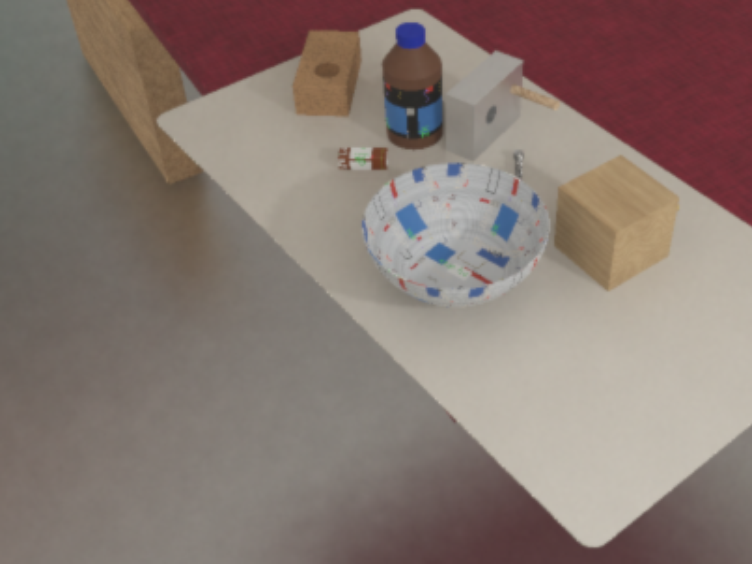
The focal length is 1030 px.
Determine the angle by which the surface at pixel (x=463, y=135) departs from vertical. around 0 deg
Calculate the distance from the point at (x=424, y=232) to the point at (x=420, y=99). around 0.156 meters
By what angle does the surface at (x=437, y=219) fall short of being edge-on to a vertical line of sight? around 42 deg
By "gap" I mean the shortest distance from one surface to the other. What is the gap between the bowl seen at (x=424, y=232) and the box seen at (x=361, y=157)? around 0.098 meters
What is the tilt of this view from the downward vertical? around 44 deg
